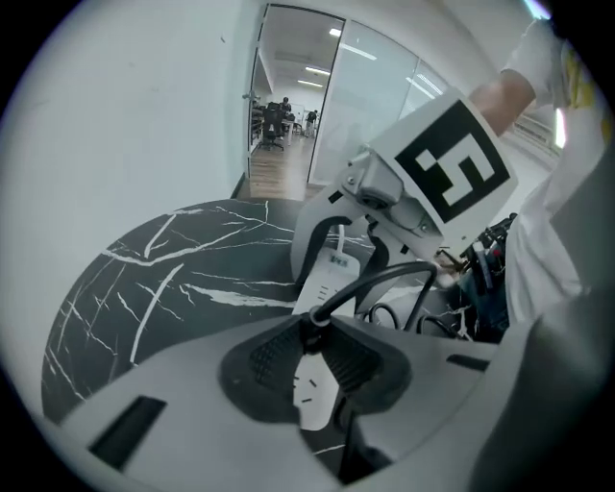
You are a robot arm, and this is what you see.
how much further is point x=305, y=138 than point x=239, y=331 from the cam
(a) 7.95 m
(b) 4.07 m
b
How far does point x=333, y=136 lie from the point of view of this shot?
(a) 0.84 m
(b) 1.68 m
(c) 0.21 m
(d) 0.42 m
b
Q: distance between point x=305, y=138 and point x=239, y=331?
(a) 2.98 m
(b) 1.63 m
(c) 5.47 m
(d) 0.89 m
c
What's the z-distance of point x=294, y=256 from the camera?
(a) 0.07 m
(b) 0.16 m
b
